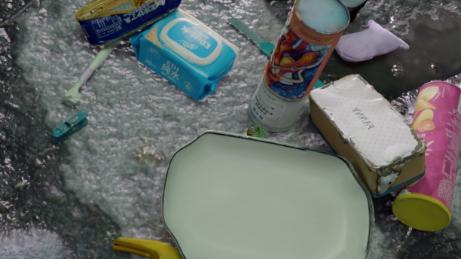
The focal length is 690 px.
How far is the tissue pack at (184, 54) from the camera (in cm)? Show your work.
Edge pixels: (134, 35), (215, 91)
Actual size ≈ 13.8 cm
Apparent size = √((215 - 134)² + (91 - 35)²) = 98 px
Distance = focal length × actual size / apparent size = 690 × 13.8 / 98 = 97.2 cm
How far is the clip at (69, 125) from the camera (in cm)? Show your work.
Edge pixels: (51, 139), (87, 115)
Actual size ≈ 5.5 cm
Apparent size = √((87 - 51)² + (139 - 115)²) = 43 px
Distance = focal length × actual size / apparent size = 690 × 5.5 / 43 = 88.3 cm
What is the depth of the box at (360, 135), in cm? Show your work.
Edge pixels: (324, 85), (410, 185)
Actual size ≈ 17.4 cm
Apparent size = √((410 - 324)² + (185 - 85)²) = 132 px
Distance = focal length × actual size / apparent size = 690 × 17.4 / 132 = 91.0 cm
